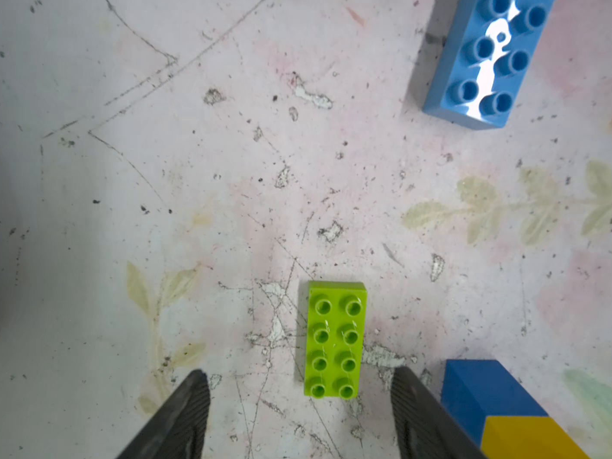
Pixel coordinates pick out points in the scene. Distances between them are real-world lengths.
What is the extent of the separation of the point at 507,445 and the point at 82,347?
22.6cm

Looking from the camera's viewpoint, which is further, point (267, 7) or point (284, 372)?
point (284, 372)

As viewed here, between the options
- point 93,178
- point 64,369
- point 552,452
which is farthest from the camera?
point 64,369

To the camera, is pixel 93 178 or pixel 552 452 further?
pixel 93 178

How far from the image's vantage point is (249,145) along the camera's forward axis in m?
0.148

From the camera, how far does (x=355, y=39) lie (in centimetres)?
13.8

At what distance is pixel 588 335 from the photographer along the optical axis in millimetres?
180

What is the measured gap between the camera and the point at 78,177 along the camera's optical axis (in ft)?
0.489

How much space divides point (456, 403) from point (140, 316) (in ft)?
0.614

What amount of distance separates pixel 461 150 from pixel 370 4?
80 millimetres

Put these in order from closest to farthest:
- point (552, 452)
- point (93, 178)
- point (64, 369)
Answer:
point (552, 452) < point (93, 178) < point (64, 369)

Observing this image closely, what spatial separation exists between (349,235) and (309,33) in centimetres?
9.6

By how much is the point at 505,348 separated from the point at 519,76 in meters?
0.143

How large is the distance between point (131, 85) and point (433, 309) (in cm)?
19.7

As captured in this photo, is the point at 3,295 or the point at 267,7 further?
the point at 3,295

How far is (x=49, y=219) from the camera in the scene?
154 mm

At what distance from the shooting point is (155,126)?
0.474 ft

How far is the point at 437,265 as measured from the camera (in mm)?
167

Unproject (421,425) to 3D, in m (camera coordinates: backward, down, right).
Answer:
(-0.076, 0.046, 0.029)

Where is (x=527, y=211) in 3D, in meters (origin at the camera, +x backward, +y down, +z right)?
(-0.161, -0.009, 0.120)

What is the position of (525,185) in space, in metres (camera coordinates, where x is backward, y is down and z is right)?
(-0.157, -0.022, 0.117)

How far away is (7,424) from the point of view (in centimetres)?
18.2

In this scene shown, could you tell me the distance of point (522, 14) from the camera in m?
0.118
